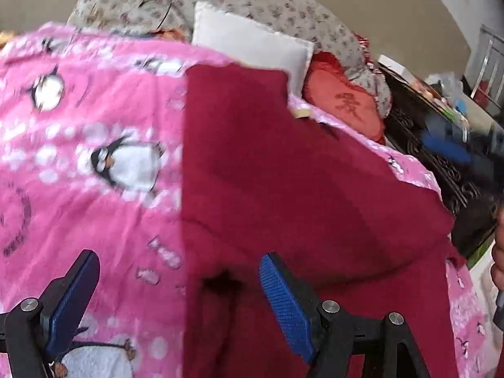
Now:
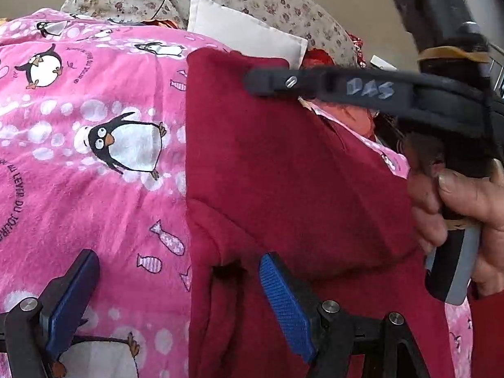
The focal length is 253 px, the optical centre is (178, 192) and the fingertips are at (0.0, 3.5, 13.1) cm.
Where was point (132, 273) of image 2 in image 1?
[131, 284]
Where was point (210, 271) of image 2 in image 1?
[203, 284]
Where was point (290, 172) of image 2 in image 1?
[288, 184]
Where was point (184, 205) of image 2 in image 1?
[180, 221]
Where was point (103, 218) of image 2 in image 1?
[104, 235]
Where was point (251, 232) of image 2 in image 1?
[243, 247]
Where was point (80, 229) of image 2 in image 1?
[82, 245]
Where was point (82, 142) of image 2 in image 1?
[84, 165]
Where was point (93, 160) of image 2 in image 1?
[94, 181]
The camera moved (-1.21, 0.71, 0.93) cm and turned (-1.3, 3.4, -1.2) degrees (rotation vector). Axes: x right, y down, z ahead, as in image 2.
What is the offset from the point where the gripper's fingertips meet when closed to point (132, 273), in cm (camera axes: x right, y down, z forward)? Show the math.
In image 1: (131, 284)
Lens distortion: too large to triangulate
Depth ≈ 11.9 cm
Right of the camera ≈ -2.3 cm
Down from the camera ≈ 4.0 cm
Offset = (right, down, depth) - fingertips = (-2.3, 4.0, 11.9) - (0.0, 3.5, 13.1) = (-2.3, 0.5, -1.2) cm
Between the fingers? maybe
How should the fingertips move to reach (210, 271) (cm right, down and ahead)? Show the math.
In image 1: (203, 284)
Lens distortion: small
Without the rotation = (203, 284) rotated by (1.3, -3.4, 1.2) degrees = (186, 278)
Shift in x = 186 - 210 = -24 px
Pixels from centre = 186 - 178 = 8 px
Depth = (focal length · move right - pixels from centre · move ahead) / shift = (253 · (-1.21) - 8 · 0.93) / (-24) = (-306.13 - 7.44) / (-24) = -313.57 / (-24) = 13.1 cm
Right of the camera ≈ 1.7 cm
Down from the camera ≈ 4.2 cm
Offset = (right, down, depth) - fingertips = (1.7, 4.2, 13.1) - (0.0, 3.5, 13.1) = (1.7, 0.7, 0.0) cm
Between the fingers? yes
